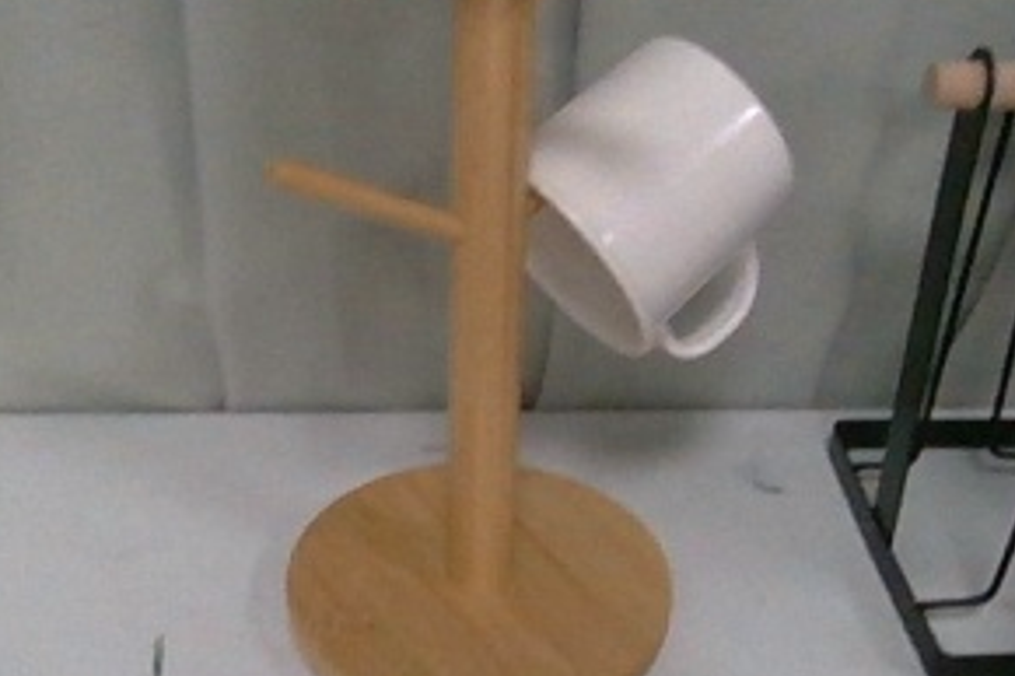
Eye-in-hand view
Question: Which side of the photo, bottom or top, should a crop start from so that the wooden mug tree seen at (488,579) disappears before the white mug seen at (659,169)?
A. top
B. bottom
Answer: B

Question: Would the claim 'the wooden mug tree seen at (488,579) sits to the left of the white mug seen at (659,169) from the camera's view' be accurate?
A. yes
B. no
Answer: A

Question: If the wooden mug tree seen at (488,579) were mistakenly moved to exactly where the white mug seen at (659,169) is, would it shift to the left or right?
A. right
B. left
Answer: A

